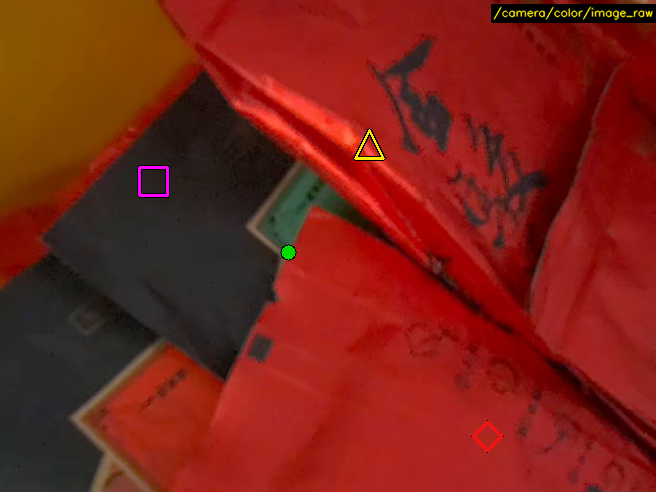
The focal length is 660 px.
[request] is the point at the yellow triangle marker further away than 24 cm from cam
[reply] no
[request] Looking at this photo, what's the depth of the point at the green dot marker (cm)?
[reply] 10.5 cm
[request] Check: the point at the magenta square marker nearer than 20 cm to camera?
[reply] yes
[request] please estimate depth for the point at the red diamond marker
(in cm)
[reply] 9.6 cm
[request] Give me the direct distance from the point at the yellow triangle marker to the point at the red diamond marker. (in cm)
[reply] 4.4 cm
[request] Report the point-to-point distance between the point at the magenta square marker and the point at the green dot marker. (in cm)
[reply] 2.3 cm
